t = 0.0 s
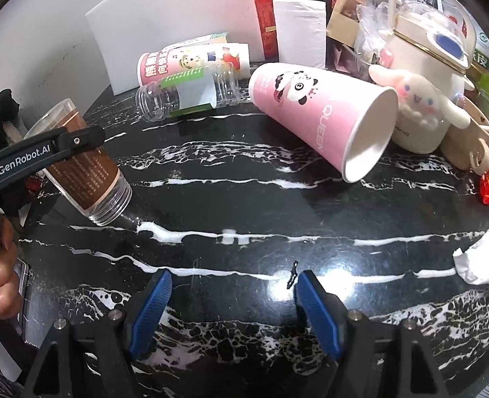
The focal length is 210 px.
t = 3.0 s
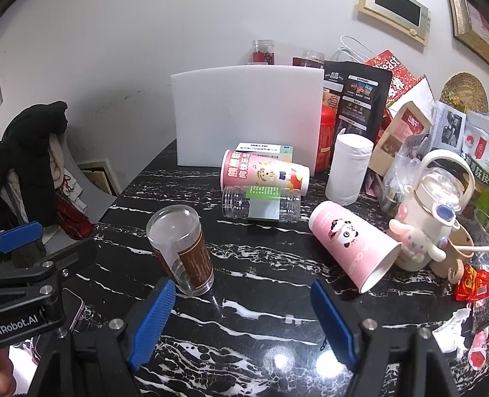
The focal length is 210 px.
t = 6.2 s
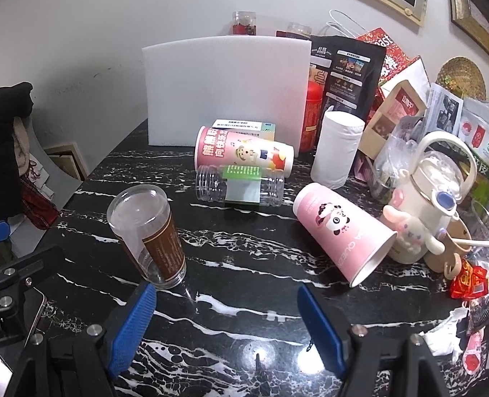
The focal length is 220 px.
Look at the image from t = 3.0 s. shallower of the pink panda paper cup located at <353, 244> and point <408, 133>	pink panda paper cup located at <353, 244>
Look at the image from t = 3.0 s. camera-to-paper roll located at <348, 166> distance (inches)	14.0
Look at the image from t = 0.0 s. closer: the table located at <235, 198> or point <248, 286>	point <248, 286>
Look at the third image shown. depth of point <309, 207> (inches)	11.3
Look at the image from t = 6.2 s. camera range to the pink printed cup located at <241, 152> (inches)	14.4
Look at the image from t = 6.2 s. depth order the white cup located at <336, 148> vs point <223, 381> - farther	white cup located at <336, 148>
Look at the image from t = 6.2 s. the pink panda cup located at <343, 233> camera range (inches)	9.4
